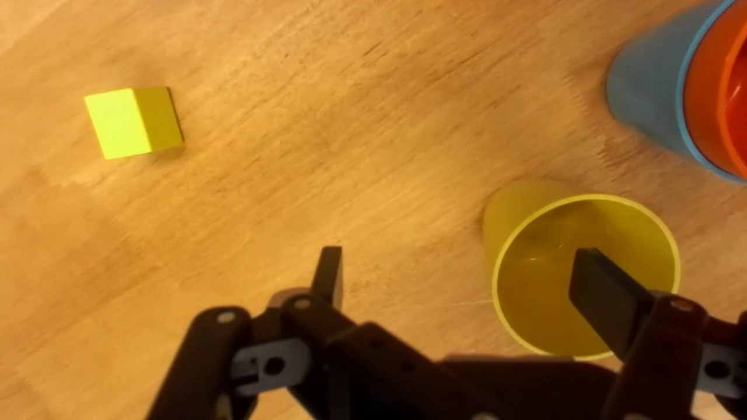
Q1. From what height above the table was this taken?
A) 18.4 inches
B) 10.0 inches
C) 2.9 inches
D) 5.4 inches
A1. B) 10.0 inches

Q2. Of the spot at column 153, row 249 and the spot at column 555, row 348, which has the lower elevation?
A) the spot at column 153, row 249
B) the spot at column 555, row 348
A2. A) the spot at column 153, row 249

